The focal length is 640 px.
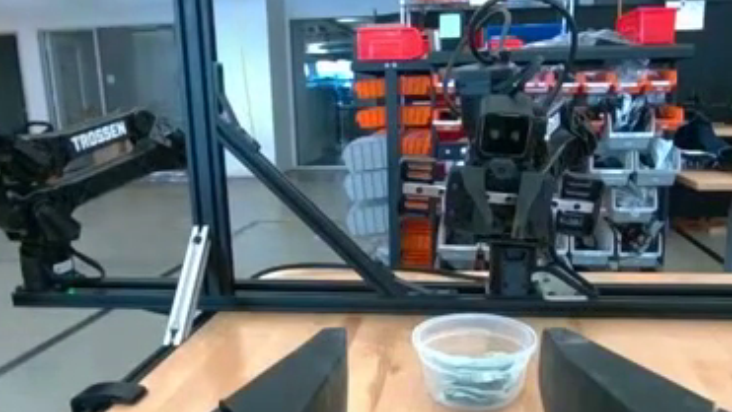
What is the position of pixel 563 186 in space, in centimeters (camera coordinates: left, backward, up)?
(-18.2, -58.4, 1.8)

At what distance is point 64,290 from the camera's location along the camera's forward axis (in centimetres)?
82.5

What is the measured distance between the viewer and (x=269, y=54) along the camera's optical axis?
17.824ft

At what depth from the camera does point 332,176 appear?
550.0 cm

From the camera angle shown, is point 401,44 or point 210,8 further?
point 401,44

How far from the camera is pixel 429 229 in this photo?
267.0 centimetres

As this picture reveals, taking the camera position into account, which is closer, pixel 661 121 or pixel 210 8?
pixel 210 8

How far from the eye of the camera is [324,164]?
18.242 feet

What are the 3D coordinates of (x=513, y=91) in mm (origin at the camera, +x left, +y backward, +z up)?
(-142, -614, 109)

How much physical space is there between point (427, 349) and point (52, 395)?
242.7 cm

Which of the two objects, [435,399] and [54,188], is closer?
[435,399]

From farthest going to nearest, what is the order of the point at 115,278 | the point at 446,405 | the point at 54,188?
1. the point at 115,278
2. the point at 54,188
3. the point at 446,405

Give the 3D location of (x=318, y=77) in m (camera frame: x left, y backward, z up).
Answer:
(0.393, -5.440, 1.070)

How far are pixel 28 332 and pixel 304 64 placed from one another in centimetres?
312.7

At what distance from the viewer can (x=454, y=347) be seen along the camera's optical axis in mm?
551

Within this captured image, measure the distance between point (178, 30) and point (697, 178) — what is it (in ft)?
6.21

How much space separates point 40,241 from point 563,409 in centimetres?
84.3

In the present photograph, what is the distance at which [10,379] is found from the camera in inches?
103.75

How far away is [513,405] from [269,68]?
17.021ft

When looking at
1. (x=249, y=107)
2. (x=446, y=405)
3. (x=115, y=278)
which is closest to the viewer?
(x=446, y=405)

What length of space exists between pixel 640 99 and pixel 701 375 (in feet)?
5.73

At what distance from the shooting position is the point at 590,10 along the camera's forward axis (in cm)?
507.0

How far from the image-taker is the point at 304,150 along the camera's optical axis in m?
5.55
